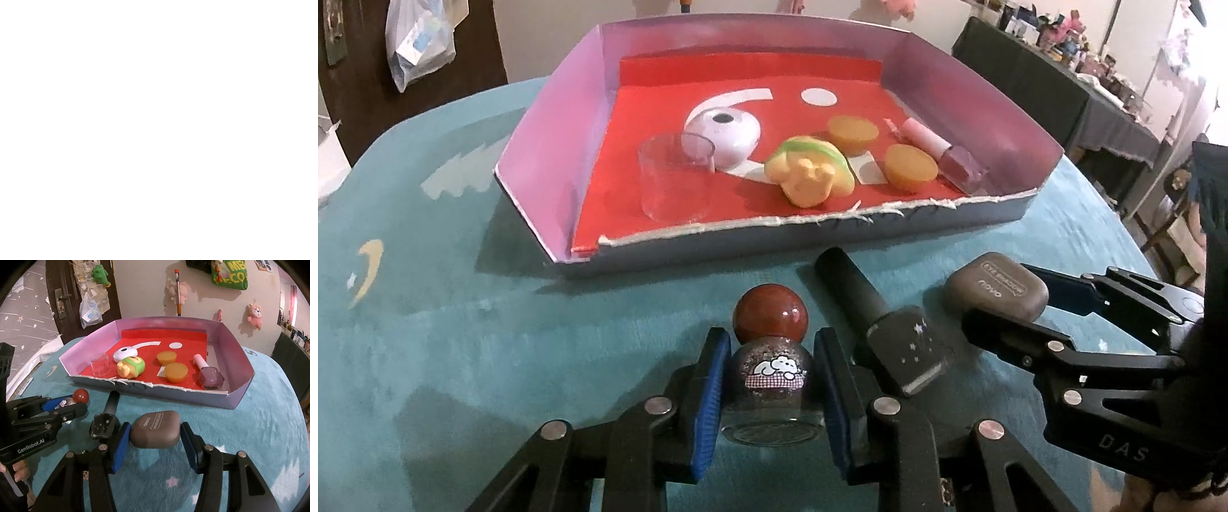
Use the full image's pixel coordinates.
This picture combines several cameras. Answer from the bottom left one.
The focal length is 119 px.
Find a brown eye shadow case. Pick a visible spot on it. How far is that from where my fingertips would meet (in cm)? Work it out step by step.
Where the fingertips would meet: pixel (156, 426), depth ≈ 12.9 cm
Brown eye shadow case: pixel (155, 429), depth ≈ 10.5 cm
Ahead = object depth - fingertip depth = 10.5 - 12.9 = -2.4 cm
Right of the fingertips ≈ -0.1 cm
Down from the fingertips ≈ -0.5 cm
Straight-line distance = √(ahead² + right² + down²) = √((-2.4)² + (-0.1)² + (-0.5)²) = 2.5 cm
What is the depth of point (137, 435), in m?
0.106
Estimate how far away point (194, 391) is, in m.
0.121
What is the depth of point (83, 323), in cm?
64.7
